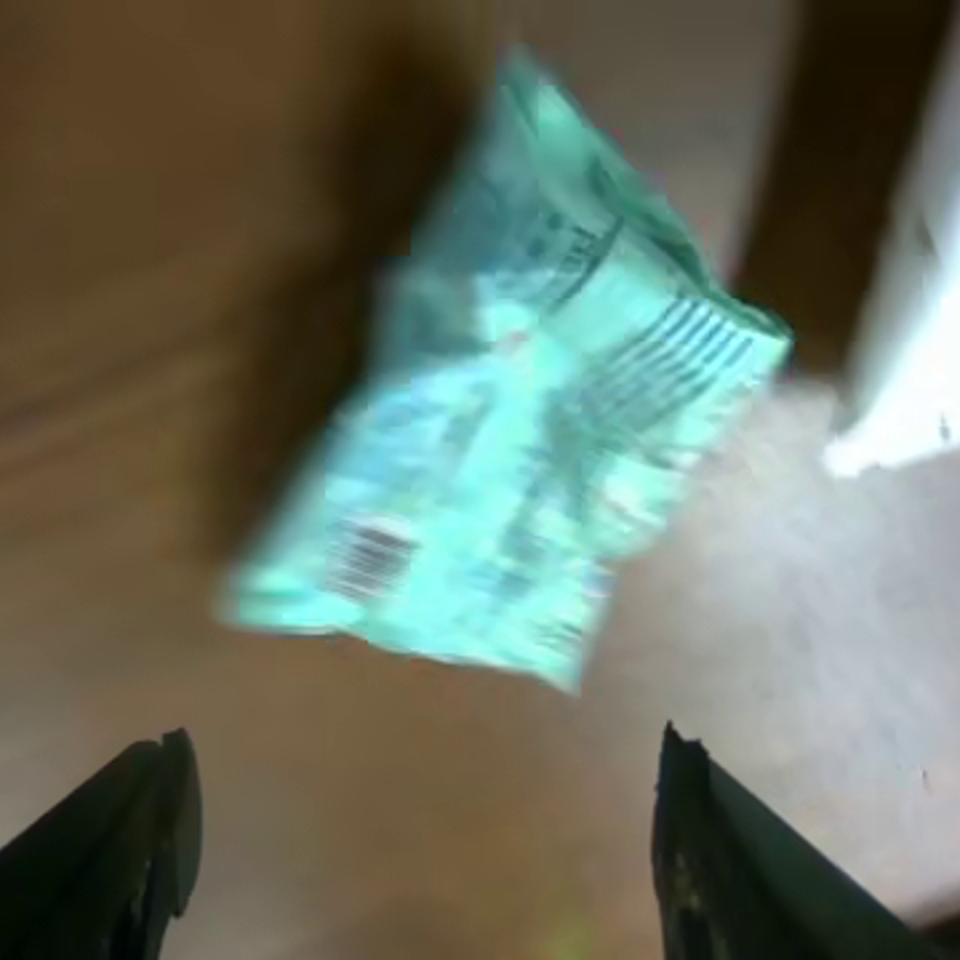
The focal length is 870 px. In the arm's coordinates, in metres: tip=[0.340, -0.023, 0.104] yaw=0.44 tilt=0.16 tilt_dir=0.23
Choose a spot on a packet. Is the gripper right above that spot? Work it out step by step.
Packet: at (505, 465)
Where the gripper would land: (340, 468)
Offset right in the image: about 0.034 m
Offset up in the image: about -0.003 m
Image right, in the arm's axes = (cos(yaw), sin(yaw)) = (cos(0.44), sin(0.44)) = (0.905, 0.426)
Image up, in the arm's axes = (-sin(yaw), cos(yaw)) = (-0.426, 0.905)
Move = offset right * image right + offset up * image up = 0.034 * (0.905, 0.426) + (-0.003) * (-0.426, 0.905) = (0.032, 0.012) m
Goal = tip + move = (0.340, -0.023) + (0.032, 0.012) = (0.372, -0.011) m
Distance to move = sqrt(0.032^2 + 0.012^2) = 0.034 m
Lined up (within 0.02 m)? 0.034 >= 0.02, so no
